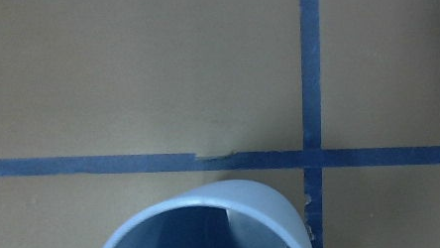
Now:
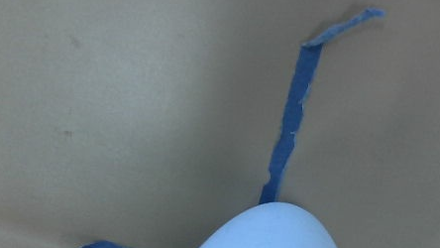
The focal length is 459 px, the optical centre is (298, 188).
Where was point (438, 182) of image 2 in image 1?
out of view
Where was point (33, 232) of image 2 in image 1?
out of view
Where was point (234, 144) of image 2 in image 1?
out of view
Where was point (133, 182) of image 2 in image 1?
out of view
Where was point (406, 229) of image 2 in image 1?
out of view
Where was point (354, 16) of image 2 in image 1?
out of view
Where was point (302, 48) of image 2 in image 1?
out of view
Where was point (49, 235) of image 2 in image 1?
out of view
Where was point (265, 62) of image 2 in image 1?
out of view
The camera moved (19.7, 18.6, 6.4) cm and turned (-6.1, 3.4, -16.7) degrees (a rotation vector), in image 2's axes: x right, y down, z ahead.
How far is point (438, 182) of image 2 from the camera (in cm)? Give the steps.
Match in image 1: out of view, so can't triangulate
Depth by eye ≈ 23.4 cm
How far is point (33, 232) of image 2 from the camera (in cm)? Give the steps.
Match in image 1: out of view, so can't triangulate
Depth by eye ≈ 24.9 cm
